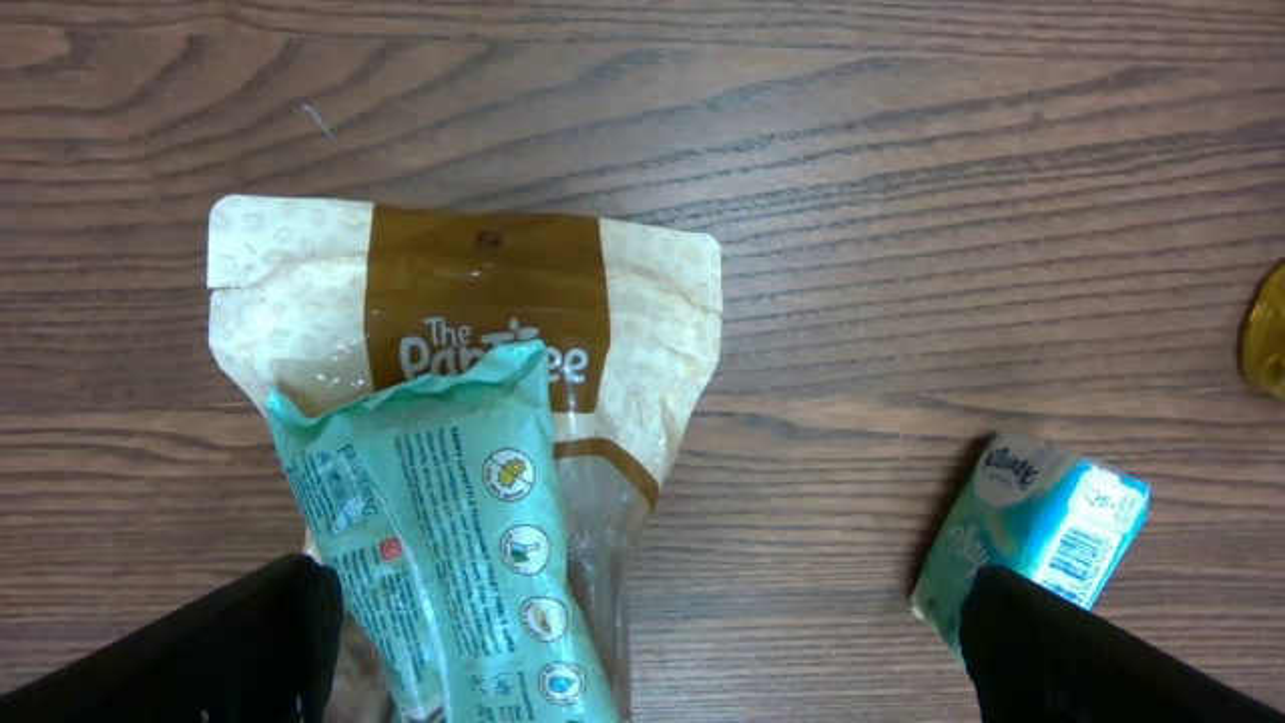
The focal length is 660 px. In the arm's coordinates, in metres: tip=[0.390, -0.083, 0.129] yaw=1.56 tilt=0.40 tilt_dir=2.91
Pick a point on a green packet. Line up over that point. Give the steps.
Green packet: at (422, 474)
Where the gripper would land: (608, 451)
Error right in the image ≈ -0.047 m
Error up in the image ≈ 0.001 m
Image right, in the arm's axes = (cos(yaw), sin(yaw)) = (cos(1.56), sin(1.56)) = (0.011, 1.000)
Image up, in the arm's axes = (-sin(yaw), cos(yaw)) = (-1.000, 0.011)
Move = error right × image right + error up × image up = -0.047 × (0.011, 1.000) + 0.001 × (-1.000, 0.011) = (-0.002, -0.047) m
Goal = tip + move = (0.390, -0.083) + (-0.002, -0.047) = (0.388, -0.130) m
Length of the move = √((-0.002)² + (-0.047)²) = 0.047 m
Lined up to begin with (within 0.02 m)? 0.047 ≥ 0.02, so no
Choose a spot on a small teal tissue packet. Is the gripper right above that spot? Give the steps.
Small teal tissue packet: at (1047, 519)
Where the gripper would land: (608, 451)
Error right in the image ≈ 0.130 m
Error up in the image ≈ -0.018 m
Image right, in the arm's axes = (cos(yaw), sin(yaw)) = (cos(1.56), sin(1.56)) = (0.011, 1.000)
Image up, in the arm's axes = (-sin(yaw), cos(yaw)) = (-1.000, 0.011)
Move = error right × image right + error up × image up = 0.130 × (0.011, 1.000) + (-0.018) × (-1.000, 0.011) = (0.019, 0.130) m
Goal = tip + move = (0.390, -0.083) + (0.019, 0.130) = (0.409, 0.047) m
Length of the move = √(0.019² + 0.130²) = 0.131 m
Lined up (within 0.02 m)? 0.131 ≥ 0.02, so no
